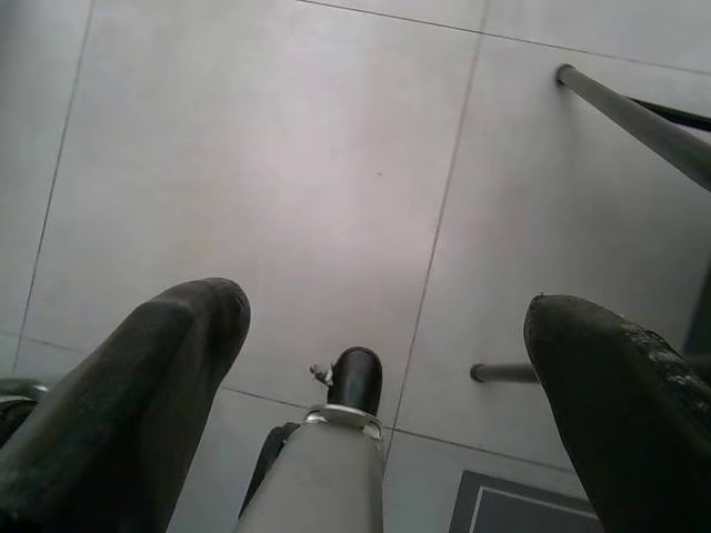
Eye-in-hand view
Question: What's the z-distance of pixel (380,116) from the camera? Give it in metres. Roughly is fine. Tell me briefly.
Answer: Around 0.62 m.

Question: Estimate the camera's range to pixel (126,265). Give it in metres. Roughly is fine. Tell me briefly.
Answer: 0.65 m, roughly.

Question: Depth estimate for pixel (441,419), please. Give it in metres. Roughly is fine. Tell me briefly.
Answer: It's roughly 0.63 m from the lens.

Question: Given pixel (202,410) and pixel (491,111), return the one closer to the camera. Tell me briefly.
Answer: Looks like pixel (202,410).

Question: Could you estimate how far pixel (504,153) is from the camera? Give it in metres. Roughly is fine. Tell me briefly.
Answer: It's about 0.62 m away.

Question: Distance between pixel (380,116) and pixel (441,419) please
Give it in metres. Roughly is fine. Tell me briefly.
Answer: That's roughly 0.43 m.

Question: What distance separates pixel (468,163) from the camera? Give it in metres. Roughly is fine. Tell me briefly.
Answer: The camera is 0.63 m from pixel (468,163).

